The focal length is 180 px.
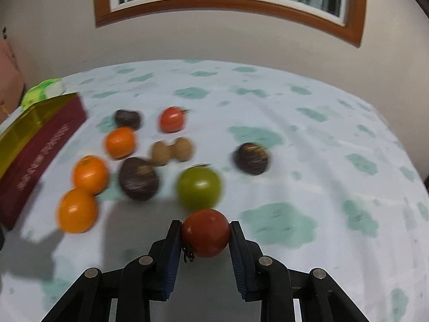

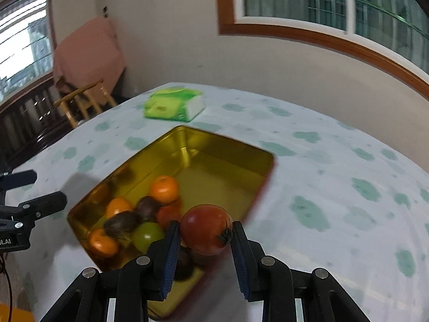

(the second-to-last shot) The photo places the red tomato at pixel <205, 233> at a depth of ten centimetres.
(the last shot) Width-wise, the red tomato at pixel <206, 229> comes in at three centimetres.
